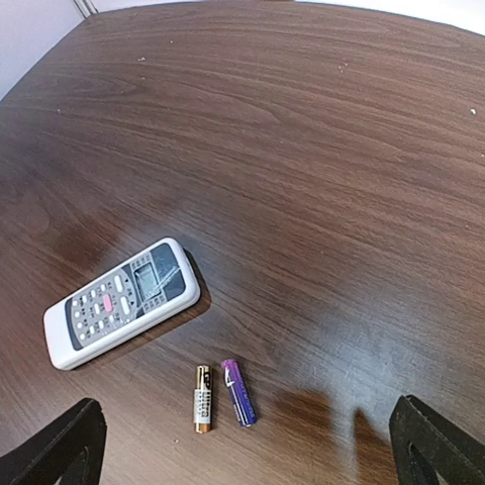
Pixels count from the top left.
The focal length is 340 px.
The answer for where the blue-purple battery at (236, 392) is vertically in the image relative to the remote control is down.
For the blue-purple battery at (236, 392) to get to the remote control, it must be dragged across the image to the left.
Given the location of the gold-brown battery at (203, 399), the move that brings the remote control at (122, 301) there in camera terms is 6 cm right, 5 cm down and 3 cm back.
